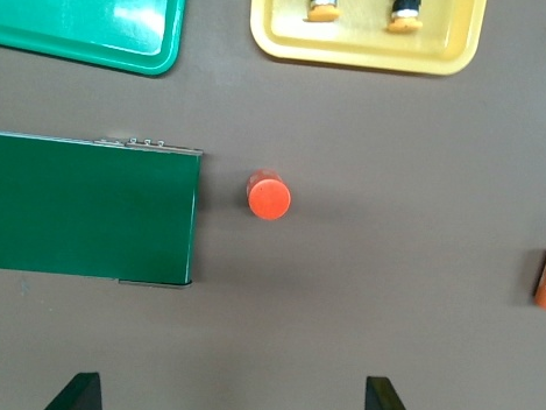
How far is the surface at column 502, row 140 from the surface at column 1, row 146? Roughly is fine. approximately 0.59 m
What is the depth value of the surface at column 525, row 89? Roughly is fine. approximately 0.57 m
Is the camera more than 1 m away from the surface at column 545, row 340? nope
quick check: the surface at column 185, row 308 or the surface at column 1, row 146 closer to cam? the surface at column 1, row 146
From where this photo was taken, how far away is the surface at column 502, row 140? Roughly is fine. approximately 0.58 m
